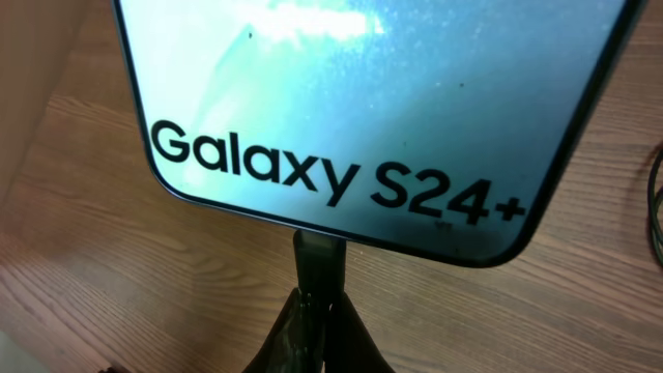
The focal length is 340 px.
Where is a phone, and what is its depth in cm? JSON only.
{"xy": [369, 122], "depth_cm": 5.3}
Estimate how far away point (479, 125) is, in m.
0.05
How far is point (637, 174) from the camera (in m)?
0.33
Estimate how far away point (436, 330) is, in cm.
35.7
